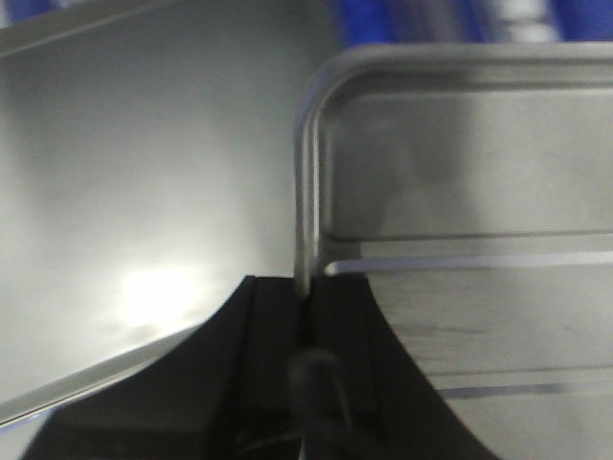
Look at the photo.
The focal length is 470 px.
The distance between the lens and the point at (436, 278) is 13cm.
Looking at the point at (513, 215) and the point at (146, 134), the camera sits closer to the point at (513, 215).
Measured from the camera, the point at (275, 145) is 30cm away.
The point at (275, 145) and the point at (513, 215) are 19cm apart.
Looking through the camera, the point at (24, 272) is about 30cm away.
